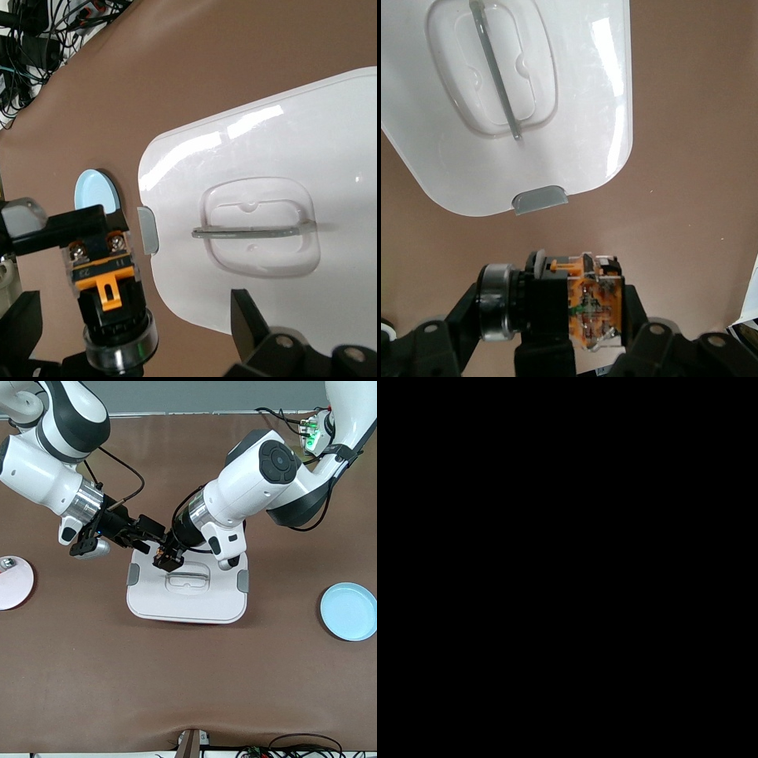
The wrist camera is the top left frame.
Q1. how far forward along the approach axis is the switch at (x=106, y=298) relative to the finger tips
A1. 1.0 centimetres

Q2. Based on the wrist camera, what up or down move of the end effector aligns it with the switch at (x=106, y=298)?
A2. 0.6 centimetres down

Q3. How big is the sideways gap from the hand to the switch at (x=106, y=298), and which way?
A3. 1.7 centimetres left

